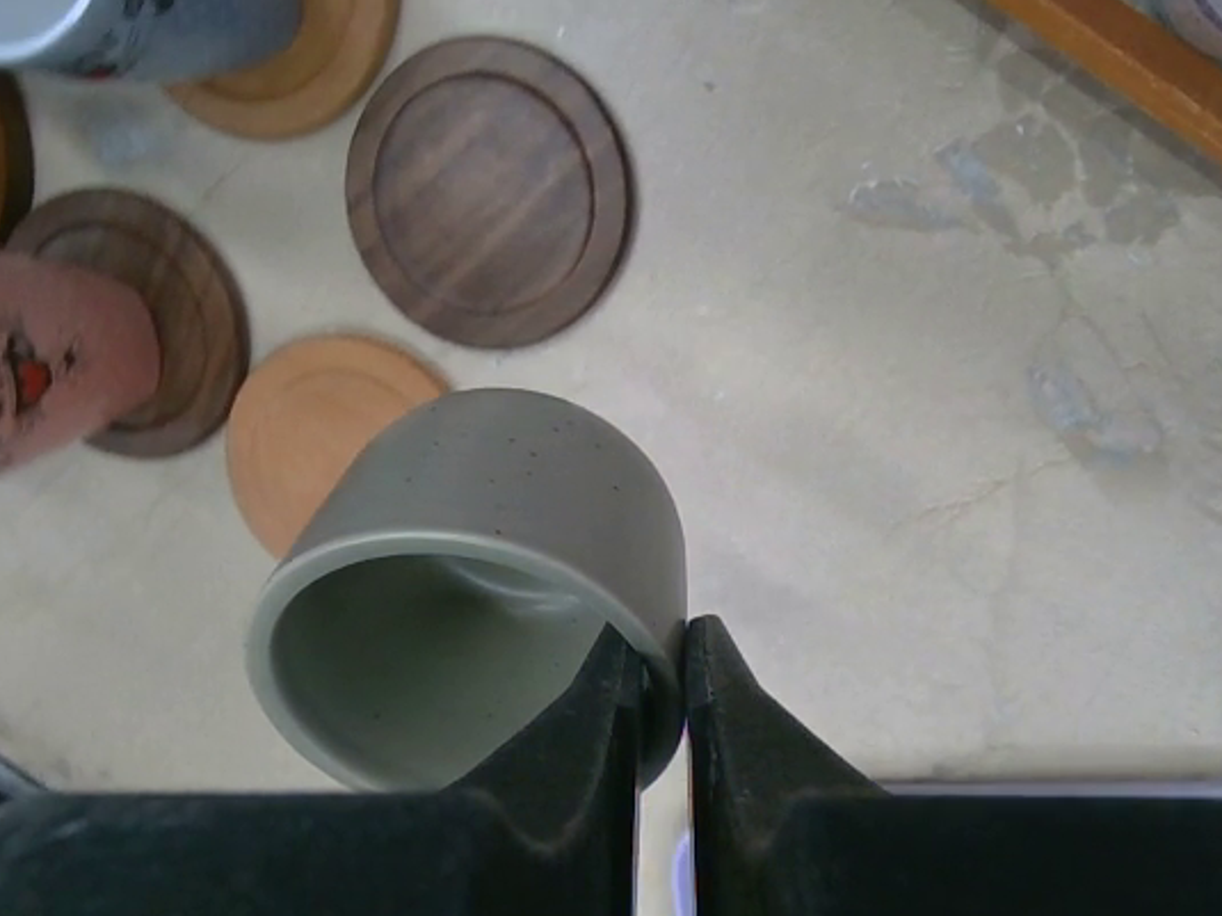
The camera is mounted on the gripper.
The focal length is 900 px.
1. In a mirrored, selfie-style preview of this shot, which way from the brownish cup seen at (42,348) is the grey-green cup seen at (503,526): right or left?
left
2. If you packed items into a bag while scanning the picture left to right, would the brownish cup seen at (42,348) go in after the grey-green cup seen at (503,526)?
no
3. With a dark bar growing down from the image's top, would the grey-green cup seen at (503,526) stay uncovered longer than the brownish cup seen at (42,348)?
yes
4. A graduated filter darkens the photo progressively toward its bottom edge. Which of the grey-green cup seen at (503,526) or the brownish cup seen at (42,348) gets darkened more?
the grey-green cup
5. To focus on the brownish cup seen at (42,348) instead of the grey-green cup seen at (503,526), should a photographer set the lens farther or nearer?
farther
